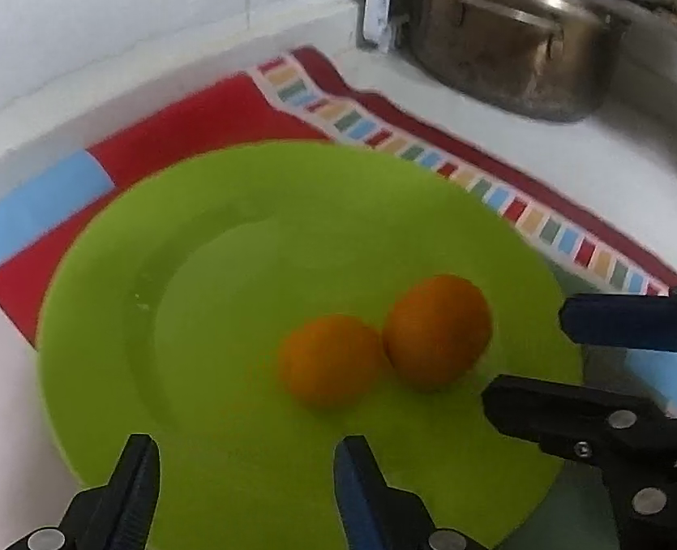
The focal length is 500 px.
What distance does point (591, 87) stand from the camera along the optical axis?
0.367m

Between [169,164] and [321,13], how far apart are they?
0.208 meters

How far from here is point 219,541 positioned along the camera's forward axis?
0.128 meters

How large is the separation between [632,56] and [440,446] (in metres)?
0.510

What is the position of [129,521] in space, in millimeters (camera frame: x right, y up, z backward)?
(-38, -46, -79)

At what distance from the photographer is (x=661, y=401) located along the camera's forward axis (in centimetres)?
20.4

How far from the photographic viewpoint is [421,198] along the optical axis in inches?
9.94

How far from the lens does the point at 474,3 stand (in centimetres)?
32.6

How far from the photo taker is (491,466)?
15.9 cm

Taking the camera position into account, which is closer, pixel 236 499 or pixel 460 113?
pixel 236 499

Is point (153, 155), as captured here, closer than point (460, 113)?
Yes

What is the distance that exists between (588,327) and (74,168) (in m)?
0.256

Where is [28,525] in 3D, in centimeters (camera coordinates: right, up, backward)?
(-10.5, -8.7, -13.2)

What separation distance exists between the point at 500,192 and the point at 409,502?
9.54 inches

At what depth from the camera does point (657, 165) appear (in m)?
0.375

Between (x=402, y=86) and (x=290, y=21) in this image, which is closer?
(x=290, y=21)

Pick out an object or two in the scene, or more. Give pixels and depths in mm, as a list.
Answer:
- green plate [188,226]: 226 mm

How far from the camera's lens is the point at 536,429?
12.1 centimetres
